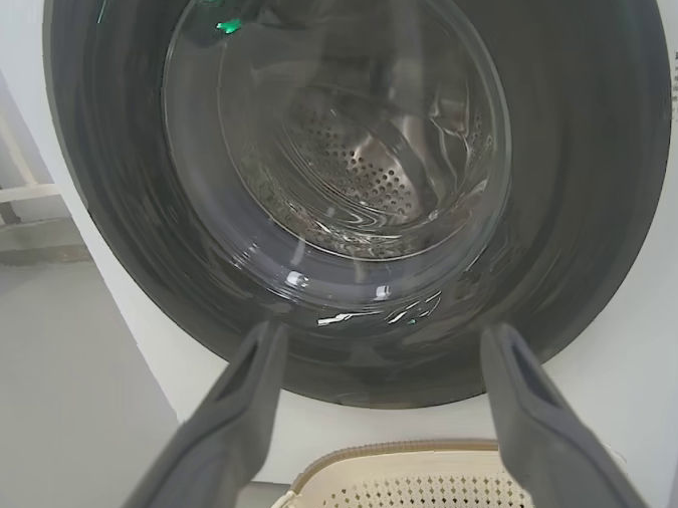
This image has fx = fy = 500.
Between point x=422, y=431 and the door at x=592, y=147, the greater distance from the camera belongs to point x=422, y=431.
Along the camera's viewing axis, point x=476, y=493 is 52cm out.
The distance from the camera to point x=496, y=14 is 30cm.
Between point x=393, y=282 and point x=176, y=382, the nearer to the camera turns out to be point x=393, y=282.
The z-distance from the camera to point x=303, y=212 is 48cm.
